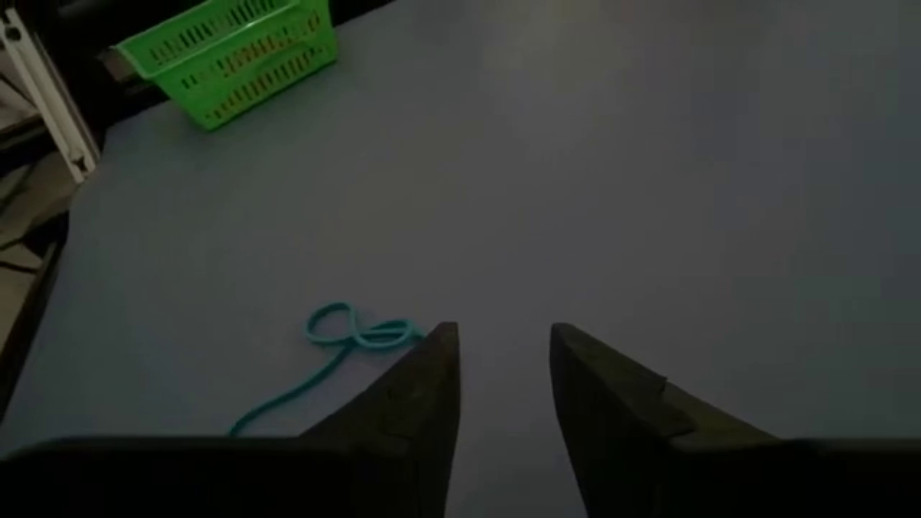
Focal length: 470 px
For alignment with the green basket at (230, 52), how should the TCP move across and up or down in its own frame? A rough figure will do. To center the green basket at (230, 52) on the tool axis, the gripper moves 7 inches to the left and 3 inches up.
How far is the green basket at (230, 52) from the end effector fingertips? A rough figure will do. The separation between the fingertips and the green basket at (230, 52) measures 13 inches.
